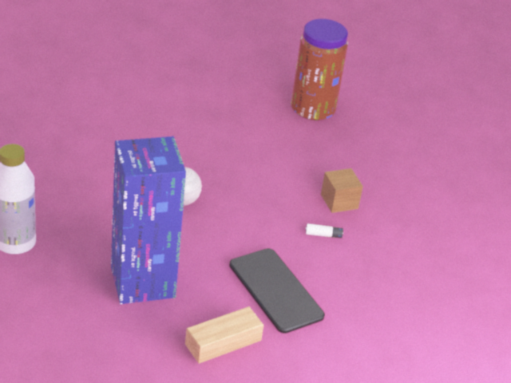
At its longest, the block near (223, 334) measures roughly 0.09 meters.
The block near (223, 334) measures 0.04 meters across.
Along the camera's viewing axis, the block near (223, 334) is 1.35 meters out.
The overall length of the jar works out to 0.15 meters.
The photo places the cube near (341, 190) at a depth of 1.57 meters.
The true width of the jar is 0.07 meters.
